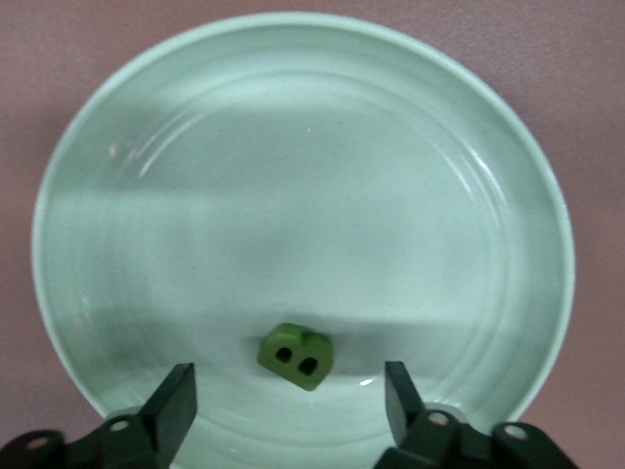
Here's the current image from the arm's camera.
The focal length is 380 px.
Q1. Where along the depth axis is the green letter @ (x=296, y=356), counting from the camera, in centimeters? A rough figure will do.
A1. 16 centimeters

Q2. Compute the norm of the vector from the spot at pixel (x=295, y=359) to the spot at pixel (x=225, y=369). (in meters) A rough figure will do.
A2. 0.04 meters

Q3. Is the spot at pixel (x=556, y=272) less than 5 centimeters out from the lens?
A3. No

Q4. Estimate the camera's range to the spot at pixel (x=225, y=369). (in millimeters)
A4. 175 millimeters

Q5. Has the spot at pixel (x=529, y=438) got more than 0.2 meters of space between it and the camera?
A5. No

